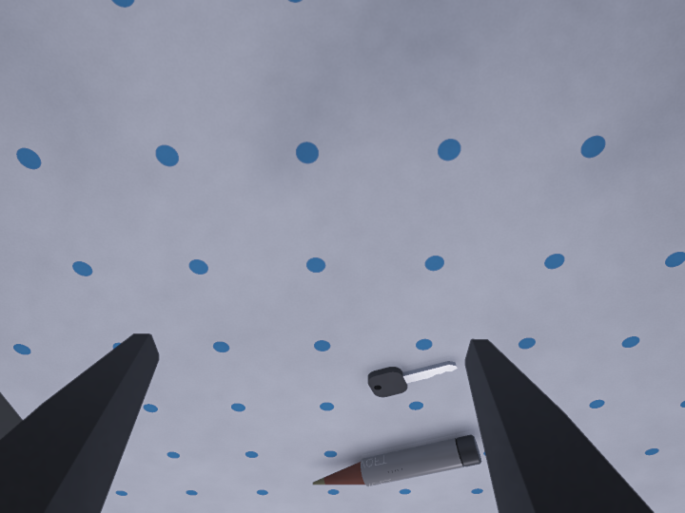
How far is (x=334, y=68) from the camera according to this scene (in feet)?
0.433

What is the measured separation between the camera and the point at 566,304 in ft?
0.621

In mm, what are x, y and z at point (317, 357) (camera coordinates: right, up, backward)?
(-13, -50, -211)

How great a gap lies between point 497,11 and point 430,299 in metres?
0.111

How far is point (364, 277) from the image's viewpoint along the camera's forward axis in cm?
18.1

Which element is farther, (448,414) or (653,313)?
(448,414)

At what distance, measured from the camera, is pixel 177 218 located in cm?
16.4

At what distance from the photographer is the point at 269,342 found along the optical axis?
20.5 cm

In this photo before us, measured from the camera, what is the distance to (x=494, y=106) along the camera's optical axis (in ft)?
0.454

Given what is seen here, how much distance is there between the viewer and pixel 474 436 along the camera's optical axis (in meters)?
0.252

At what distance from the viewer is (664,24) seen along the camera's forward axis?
12.4cm

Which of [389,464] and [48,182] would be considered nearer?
[48,182]

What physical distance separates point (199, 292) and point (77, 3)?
0.361 ft

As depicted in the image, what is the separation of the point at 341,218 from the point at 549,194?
7.8cm

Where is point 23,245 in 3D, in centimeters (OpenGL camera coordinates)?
(-12.9, 0.4, -17.2)

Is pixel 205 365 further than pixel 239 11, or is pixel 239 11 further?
pixel 205 365

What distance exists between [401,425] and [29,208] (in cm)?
20.9
